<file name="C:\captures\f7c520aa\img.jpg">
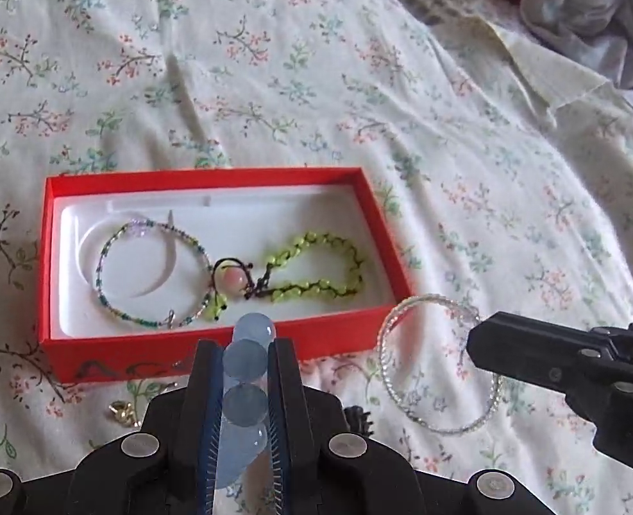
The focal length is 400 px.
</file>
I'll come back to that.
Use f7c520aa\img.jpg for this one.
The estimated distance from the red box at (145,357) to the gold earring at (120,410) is 3.8 centimetres.
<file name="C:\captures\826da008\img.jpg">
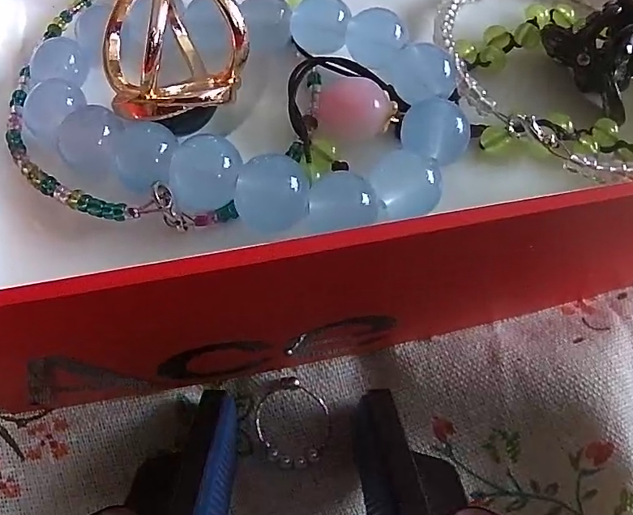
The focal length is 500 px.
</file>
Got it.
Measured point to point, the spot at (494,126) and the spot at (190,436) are 7.7 centimetres apart.
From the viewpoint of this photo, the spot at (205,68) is 9.8 centimetres away.
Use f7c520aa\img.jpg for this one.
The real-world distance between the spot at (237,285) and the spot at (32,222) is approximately 13.6 centimetres.
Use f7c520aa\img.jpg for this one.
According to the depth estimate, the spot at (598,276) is 38.0 centimetres from the camera.
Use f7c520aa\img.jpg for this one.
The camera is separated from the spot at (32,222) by 24.4 centimetres.
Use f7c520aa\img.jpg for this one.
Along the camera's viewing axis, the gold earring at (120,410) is 20.9 centimetres out.
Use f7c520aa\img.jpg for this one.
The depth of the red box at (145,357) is 19.8 centimetres.
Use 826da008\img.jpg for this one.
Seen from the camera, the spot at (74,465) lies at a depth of 10.3 centimetres.
